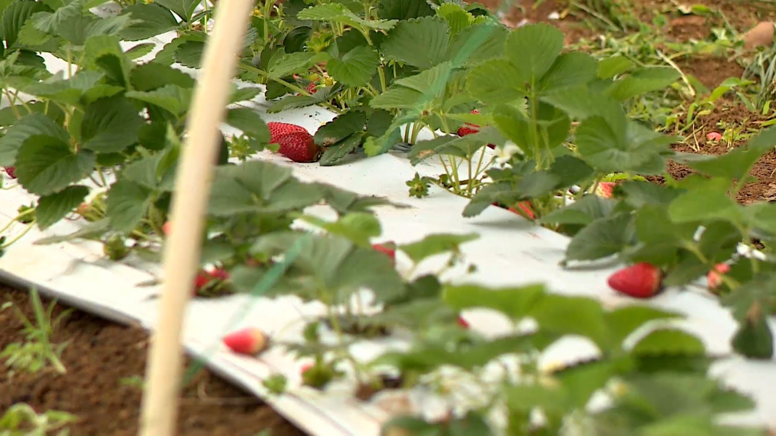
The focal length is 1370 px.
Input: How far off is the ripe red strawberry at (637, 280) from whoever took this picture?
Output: 113.5 cm.
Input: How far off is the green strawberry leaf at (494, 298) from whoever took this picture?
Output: 88.5 cm.
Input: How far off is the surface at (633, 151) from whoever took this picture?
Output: 122.0 cm.
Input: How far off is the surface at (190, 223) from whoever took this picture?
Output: 88.3 cm.
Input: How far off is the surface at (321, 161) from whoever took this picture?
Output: 161.1 cm.
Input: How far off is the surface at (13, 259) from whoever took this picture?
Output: 130.1 cm.
